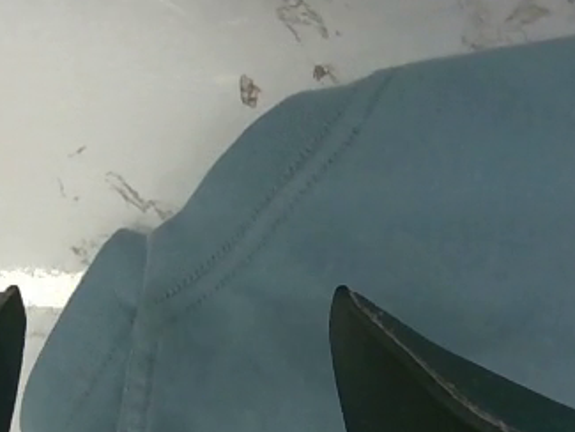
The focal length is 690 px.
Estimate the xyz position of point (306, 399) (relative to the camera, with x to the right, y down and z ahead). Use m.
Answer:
(0.006, 0.059, 0.227)

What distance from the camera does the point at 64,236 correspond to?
23.8 centimetres

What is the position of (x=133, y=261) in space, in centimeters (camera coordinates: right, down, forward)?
(-5.3, 1.5, 23.2)

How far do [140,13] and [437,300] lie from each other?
0.445 ft

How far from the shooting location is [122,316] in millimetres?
229

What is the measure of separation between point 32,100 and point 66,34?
1.00 inches

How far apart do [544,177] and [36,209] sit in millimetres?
167

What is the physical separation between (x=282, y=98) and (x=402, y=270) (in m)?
0.069

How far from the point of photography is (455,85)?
0.224m

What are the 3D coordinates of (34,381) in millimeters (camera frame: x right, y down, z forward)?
(-88, 58, 231)

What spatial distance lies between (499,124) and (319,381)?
9.8 cm

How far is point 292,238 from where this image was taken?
22.4 cm

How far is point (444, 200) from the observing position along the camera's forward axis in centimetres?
22.4

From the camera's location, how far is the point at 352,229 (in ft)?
0.735

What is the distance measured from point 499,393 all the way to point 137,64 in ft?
0.572

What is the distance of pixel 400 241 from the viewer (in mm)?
225

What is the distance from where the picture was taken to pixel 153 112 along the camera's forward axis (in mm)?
234

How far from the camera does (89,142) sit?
234 mm
